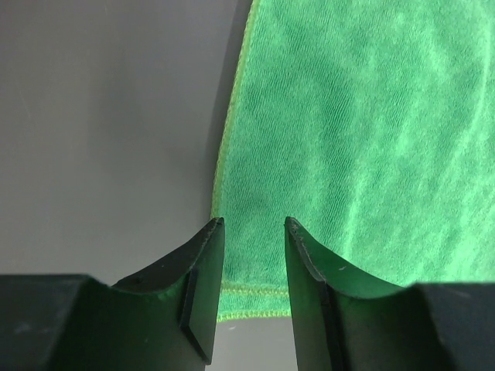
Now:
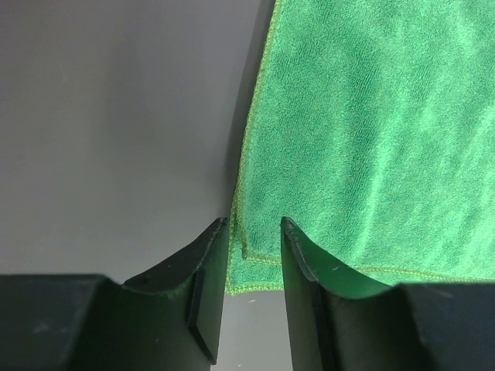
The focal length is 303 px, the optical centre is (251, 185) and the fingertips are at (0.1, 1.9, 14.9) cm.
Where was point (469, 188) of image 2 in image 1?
[448, 210]
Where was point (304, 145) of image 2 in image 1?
[278, 175]
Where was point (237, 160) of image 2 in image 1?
[210, 193]
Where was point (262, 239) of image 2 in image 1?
[238, 270]
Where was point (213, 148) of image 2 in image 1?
[190, 171]
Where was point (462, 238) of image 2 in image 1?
[443, 259]
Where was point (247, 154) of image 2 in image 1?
[219, 187]
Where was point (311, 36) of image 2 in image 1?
[282, 67]
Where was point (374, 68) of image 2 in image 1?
[347, 97]
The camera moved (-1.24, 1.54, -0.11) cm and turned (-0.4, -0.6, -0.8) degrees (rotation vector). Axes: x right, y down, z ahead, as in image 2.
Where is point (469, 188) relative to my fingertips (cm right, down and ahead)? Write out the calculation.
In image 1: (448, 210)
Lens distortion: small
With the camera's turn undone = (448, 210) rotated by (0.4, 0.6, 0.8) degrees = (452, 211)
Disparity in y = 211 - 188 = 23 px
Pixels from centre = 211 - 185 = 26 px
Depth = (focal length * move down - pixels from centre * move ahead) / disparity = (303 * 1.54 - 26 * (-0.11)) / 23 = (466.62 - (-2.86)) / 23 = 469.48 / 23 = 20.4 cm
Right of the camera ≈ 14.9 cm
Down from the camera ≈ 0.2 cm
Offset = (right, down, depth) - fingertips = (14.9, 0.2, 20.4) - (0.1, 1.9, 14.9) = (14.8, -1.7, 5.5) cm
Between the fingers? no
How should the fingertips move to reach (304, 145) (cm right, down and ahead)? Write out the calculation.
In image 1: (278, 175)
Lens distortion: small
With the camera's turn undone = (278, 175) rotated by (0.4, 0.6, 0.8) degrees = (281, 173)
Disparity in y = 173 - 145 = 28 px
Pixels from centre = 173 - 185 = -12 px
Depth = (focal length * move down - pixels from centre * move ahead) / disparity = (303 * 1.54 - (-12) * (-0.11)) / 28 = (466.62 - 1.32) / 28 = 465.3 / 28 = 16.6 cm
Right of the camera = (x - centre x) * depth / focal length = (304 - 251) * 16.6 / 303 = 2.9 cm
Down from the camera = (y - centre y) * depth / focal length = (145 - 185) * 16.6 / 303 = -2.2 cm
Offset = (right, down, depth) - fingertips = (2.9, -2.2, 16.6) - (0.1, 1.9, 14.9) = (2.8, -4.1, 1.7) cm
Between the fingers? no
